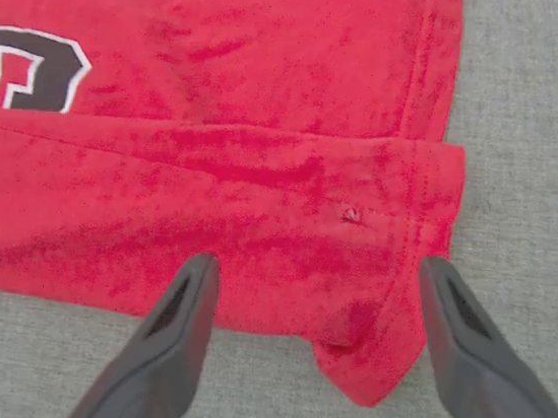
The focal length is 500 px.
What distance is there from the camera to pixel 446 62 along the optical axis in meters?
0.188

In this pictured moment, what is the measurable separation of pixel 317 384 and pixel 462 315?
0.092m

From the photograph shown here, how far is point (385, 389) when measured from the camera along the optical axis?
15.6 cm

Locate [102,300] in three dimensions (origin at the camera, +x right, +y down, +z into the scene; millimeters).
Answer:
(-61, 32, 180)

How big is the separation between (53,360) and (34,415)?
0.064 ft

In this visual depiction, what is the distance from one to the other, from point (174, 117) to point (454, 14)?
118mm

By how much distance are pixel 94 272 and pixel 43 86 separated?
7.8cm

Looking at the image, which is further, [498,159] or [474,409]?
[498,159]

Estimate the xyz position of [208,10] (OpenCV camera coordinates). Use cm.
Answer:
(-2.9, -8.3, 21.0)

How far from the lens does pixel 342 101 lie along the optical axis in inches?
7.31

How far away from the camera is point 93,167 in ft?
0.605

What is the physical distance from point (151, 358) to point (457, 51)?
0.165 metres

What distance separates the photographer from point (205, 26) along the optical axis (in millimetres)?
208

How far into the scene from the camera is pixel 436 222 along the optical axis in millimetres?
163

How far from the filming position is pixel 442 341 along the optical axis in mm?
84

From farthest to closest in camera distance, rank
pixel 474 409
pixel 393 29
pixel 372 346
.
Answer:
pixel 393 29 → pixel 372 346 → pixel 474 409

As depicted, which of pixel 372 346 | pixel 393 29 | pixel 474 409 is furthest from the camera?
pixel 393 29

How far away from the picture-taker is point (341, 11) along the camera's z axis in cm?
20.1

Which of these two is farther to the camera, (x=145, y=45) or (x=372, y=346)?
(x=145, y=45)

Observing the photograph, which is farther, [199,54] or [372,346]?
[199,54]

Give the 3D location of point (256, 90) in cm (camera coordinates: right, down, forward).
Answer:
(-0.8, -4.5, 19.2)

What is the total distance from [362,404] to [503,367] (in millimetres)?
92

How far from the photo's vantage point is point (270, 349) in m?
0.172
